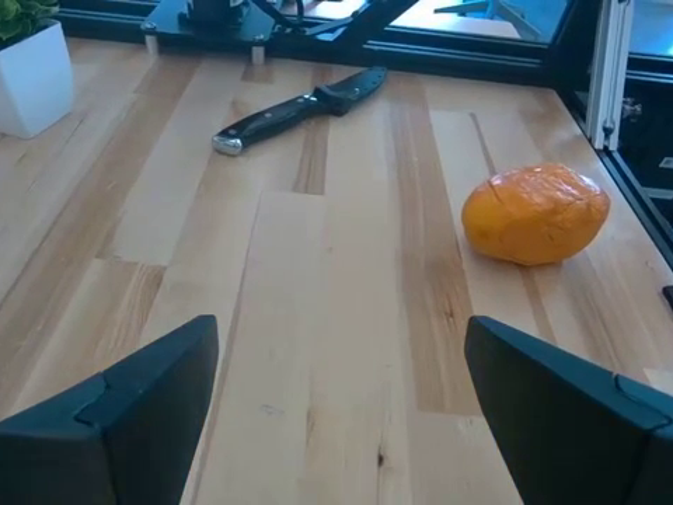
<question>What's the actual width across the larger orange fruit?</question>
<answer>6 cm.</answer>
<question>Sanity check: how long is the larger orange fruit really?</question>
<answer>9 cm.</answer>
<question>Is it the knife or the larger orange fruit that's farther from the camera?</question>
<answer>The knife.</answer>
